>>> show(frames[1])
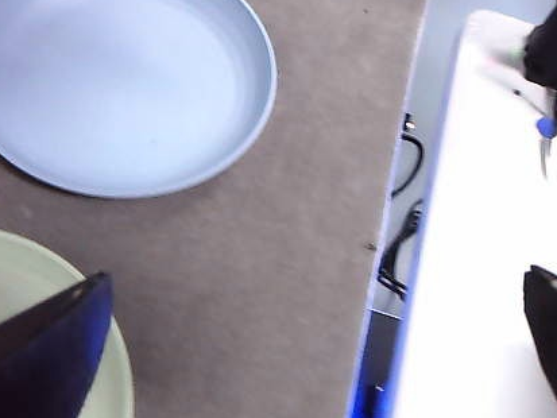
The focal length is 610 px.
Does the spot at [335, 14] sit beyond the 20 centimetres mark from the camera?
Yes
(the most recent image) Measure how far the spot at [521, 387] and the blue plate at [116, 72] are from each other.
34.1 centimetres
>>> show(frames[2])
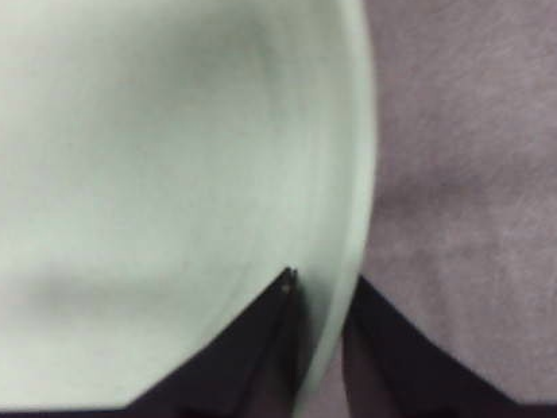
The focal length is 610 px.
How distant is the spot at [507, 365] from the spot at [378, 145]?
12.8 centimetres
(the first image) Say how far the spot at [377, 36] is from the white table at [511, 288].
21.8 centimetres
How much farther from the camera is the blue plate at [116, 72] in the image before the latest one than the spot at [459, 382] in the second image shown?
34.6 centimetres
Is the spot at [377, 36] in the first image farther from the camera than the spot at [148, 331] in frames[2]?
Yes
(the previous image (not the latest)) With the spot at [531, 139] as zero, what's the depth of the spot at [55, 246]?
-8.3 centimetres
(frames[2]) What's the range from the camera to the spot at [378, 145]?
31.6 centimetres
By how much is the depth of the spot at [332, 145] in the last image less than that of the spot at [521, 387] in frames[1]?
23.8 centimetres
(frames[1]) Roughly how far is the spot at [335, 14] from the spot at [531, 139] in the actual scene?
18.5 centimetres
